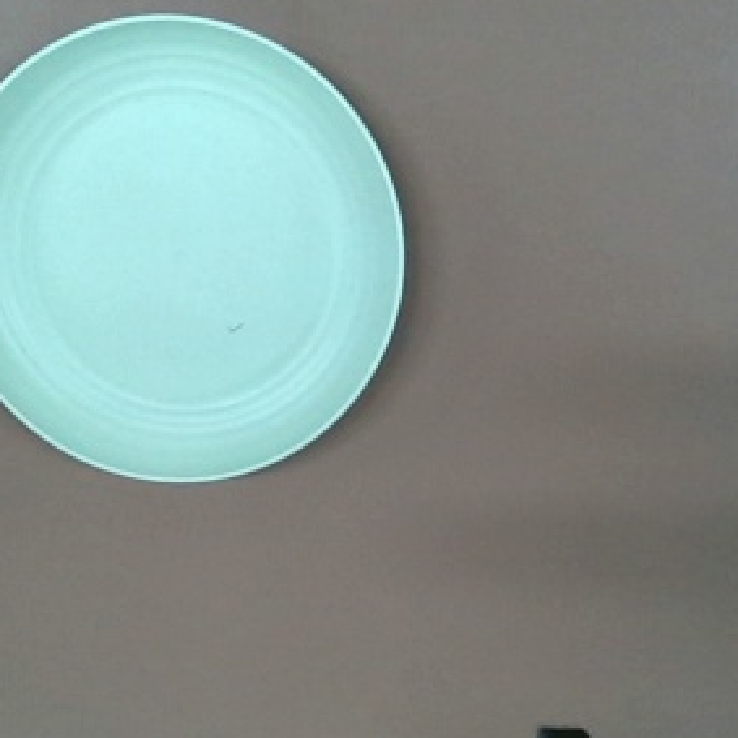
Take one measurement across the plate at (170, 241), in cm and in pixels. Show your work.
True size: about 22.8 cm
Edge pixels: (172, 16), (172, 481)
Size in pixels = 481 - 16 = 465 px
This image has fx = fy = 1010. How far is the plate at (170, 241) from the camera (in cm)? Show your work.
Distance = focal length * true size / size in pixels = 1010 * 22.8 / 465 = 49.5 cm
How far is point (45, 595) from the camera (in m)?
0.560
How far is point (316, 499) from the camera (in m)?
0.539
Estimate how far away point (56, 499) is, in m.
0.547
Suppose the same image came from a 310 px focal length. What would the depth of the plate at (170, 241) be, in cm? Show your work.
Distance = focal length * true size / size in pixels = 310 * 22.8 / 465 = 15.2 cm
